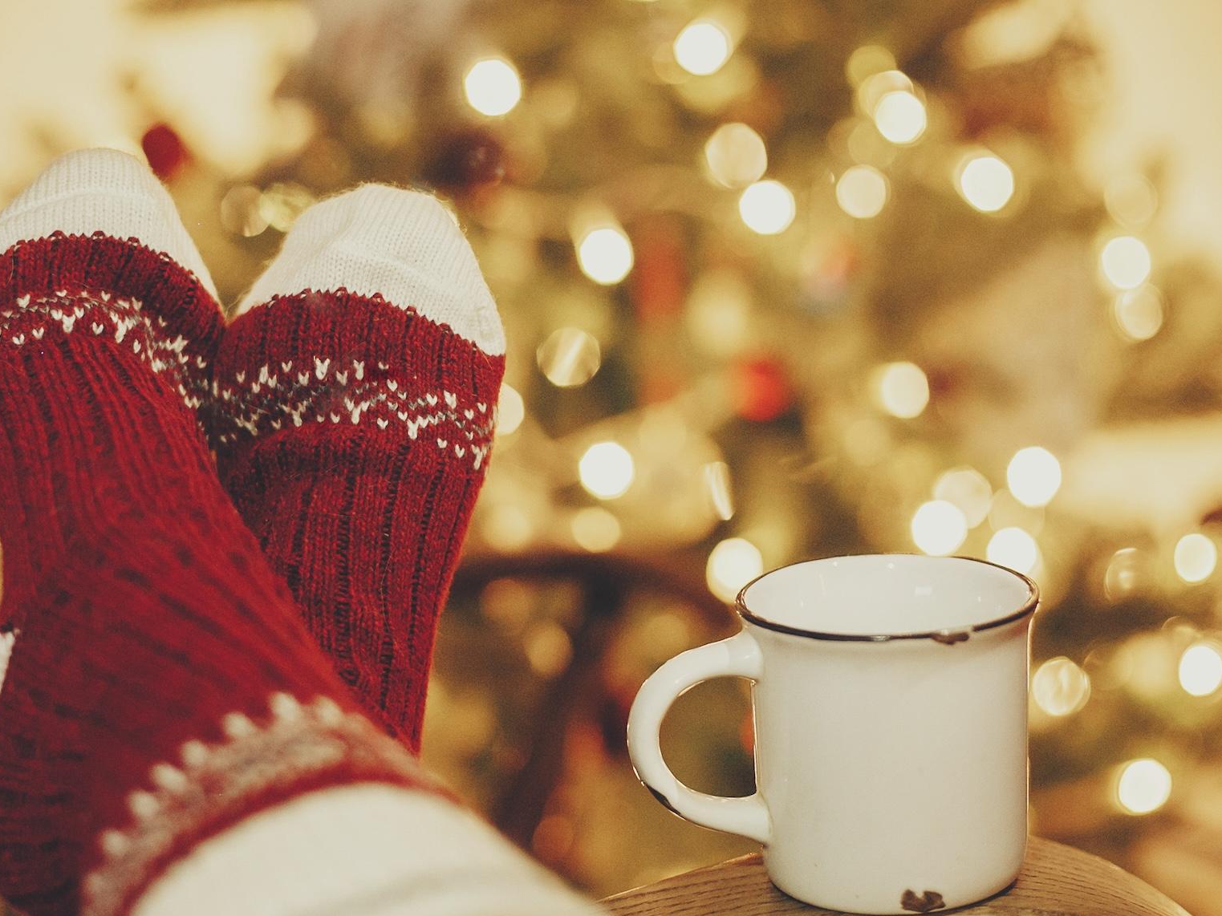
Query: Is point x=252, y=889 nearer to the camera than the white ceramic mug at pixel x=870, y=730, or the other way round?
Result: point x=252, y=889
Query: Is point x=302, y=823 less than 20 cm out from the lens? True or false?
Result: false
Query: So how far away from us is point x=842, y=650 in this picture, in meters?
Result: around 0.416 m
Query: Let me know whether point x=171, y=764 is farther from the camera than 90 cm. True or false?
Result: false
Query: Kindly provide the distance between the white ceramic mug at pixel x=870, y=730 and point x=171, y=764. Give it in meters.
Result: around 0.186 m
